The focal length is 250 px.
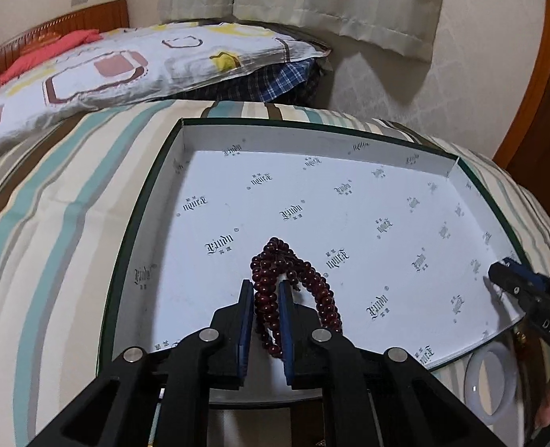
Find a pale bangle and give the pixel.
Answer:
(490, 385)

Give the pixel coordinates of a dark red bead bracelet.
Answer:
(309, 281)

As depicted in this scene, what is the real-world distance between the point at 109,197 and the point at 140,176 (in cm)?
3.5

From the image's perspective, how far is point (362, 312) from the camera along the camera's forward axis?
0.136m

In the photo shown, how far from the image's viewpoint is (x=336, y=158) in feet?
0.798

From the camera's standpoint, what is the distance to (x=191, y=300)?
0.127 metres

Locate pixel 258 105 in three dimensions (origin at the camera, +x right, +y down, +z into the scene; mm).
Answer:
(-24, -177, 337)

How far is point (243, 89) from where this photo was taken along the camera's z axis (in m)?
0.649

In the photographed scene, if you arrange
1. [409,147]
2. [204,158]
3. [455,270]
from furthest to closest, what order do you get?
[409,147], [204,158], [455,270]

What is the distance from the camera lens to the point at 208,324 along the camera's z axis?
0.120m

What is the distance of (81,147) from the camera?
215mm

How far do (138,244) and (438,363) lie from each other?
7.80 inches

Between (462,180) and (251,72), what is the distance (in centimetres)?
60.6

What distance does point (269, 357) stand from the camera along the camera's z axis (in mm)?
112

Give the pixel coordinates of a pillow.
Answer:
[47, 54]

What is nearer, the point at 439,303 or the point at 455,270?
the point at 439,303

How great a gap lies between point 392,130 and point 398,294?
0.268 meters

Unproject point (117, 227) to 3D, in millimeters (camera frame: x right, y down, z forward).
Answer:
(-114, 2, 152)

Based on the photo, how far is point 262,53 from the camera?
59.8cm

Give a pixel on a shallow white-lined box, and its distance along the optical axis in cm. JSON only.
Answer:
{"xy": [350, 138], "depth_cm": 22.9}

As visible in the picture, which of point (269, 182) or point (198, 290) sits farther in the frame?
point (269, 182)
